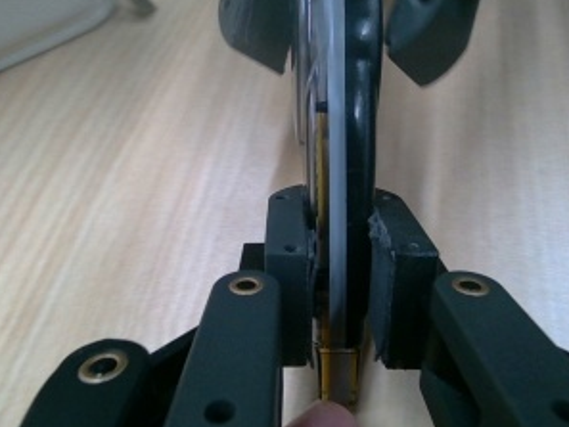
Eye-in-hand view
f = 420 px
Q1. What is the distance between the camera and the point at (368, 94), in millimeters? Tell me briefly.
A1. The distance from the camera to the point at (368, 94) is 75 millimeters.

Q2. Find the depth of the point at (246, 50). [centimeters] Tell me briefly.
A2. The camera is separated from the point at (246, 50) by 9.9 centimeters.

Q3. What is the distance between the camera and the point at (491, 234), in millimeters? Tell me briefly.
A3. The point at (491, 234) is at a depth of 111 millimeters.

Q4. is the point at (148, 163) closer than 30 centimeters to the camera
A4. yes

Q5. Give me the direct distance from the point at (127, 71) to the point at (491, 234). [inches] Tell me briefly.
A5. The point at (127, 71) and the point at (491, 234) sit about 5.6 inches from each other.

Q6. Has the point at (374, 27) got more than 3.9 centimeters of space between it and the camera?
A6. yes

